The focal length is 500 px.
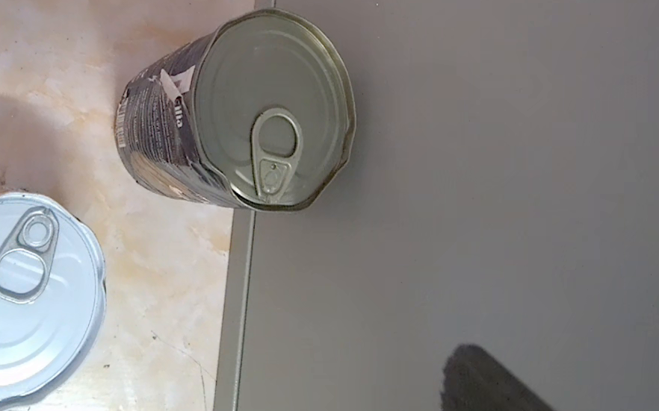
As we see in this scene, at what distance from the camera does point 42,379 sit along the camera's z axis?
0.604 ft

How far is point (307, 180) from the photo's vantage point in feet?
0.65

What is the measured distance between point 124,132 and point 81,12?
2.67 inches

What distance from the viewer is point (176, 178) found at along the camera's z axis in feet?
0.68

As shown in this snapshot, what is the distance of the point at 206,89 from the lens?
17.4 cm

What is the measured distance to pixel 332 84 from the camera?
204mm

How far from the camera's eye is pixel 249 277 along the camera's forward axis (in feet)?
0.95

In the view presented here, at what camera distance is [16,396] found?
0.18 metres

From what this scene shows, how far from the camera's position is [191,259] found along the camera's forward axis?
11.23 inches

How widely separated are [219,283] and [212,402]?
0.06 metres

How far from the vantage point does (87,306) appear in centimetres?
19.2

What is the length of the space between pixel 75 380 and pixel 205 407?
77 millimetres

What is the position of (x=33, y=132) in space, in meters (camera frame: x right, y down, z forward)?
(-0.146, -0.032, 0.223)

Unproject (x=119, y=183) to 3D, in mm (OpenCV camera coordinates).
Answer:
(-112, -9, 254)

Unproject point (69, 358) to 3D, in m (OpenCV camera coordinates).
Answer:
(-0.101, 0.056, 0.190)

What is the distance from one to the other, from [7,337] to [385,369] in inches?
5.63
